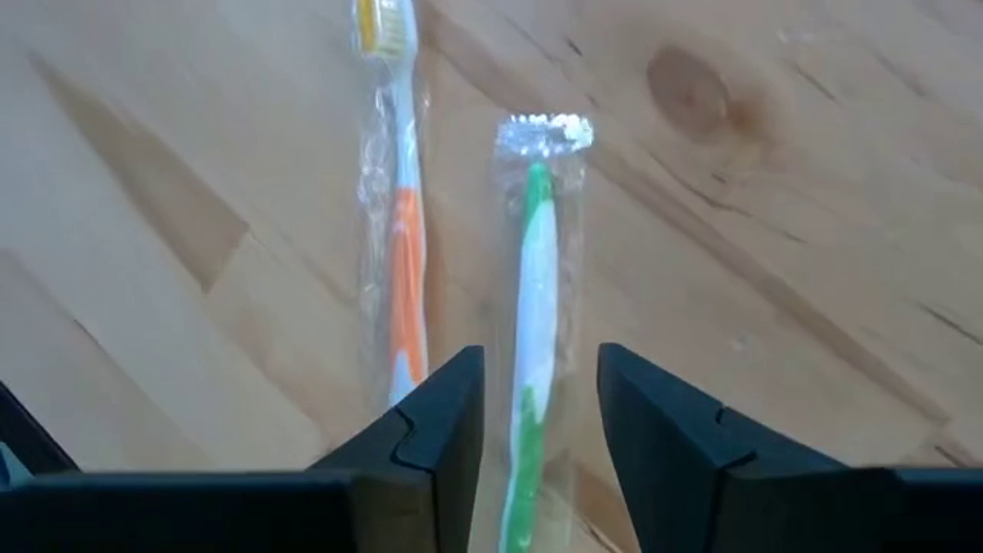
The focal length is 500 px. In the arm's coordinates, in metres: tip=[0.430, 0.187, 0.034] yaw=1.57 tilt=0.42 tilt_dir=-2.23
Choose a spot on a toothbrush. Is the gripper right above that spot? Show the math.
Toothbrush: at (541, 251)
Where the gripper would land: (582, 328)
Gap right in the image ≈ -0.010 m
Gap up in the image ≈ 0.022 m
Image right, in the arm's axes = (cos(yaw), sin(yaw)) = (cos(1.57), sin(1.57)) = (0.001, 1.000)
Image up, in the arm's axes = (-sin(yaw), cos(yaw)) = (-1.000, 0.001)
Move = gap right × image right + gap up × image up = -0.010 × (0.001, 1.000) + 0.022 × (-1.000, 0.001) = (-0.022, -0.010) m
New position = tip + move = (0.430, 0.187) + (-0.022, -0.010) = (0.408, 0.177) m
Length of the move = √((-0.022)² + (-0.010)²) = 0.024 m
Lined up (within 0.02 m)? 0.024 ≥ 0.02, so no
